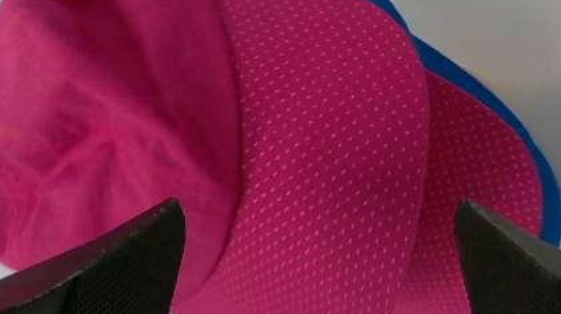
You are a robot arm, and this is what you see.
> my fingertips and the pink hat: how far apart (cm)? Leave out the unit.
7.8
